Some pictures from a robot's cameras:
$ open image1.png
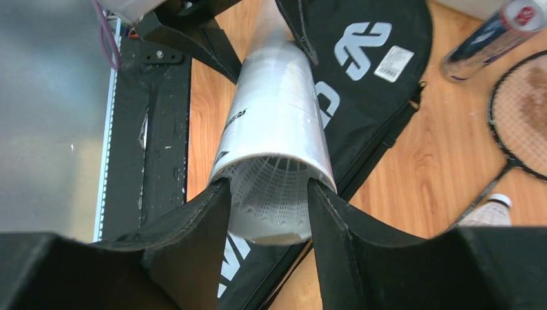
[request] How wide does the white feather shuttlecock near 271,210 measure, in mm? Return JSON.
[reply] {"answer_mm": 57}
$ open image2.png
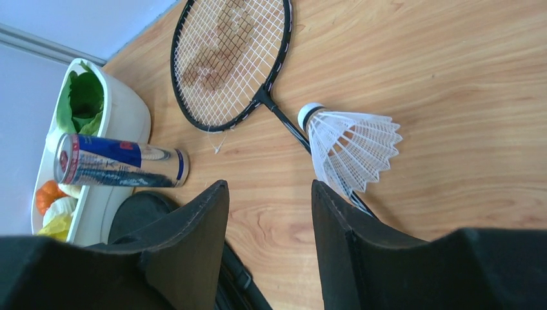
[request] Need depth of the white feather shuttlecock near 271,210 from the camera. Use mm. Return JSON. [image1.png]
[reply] {"answer_mm": 162}
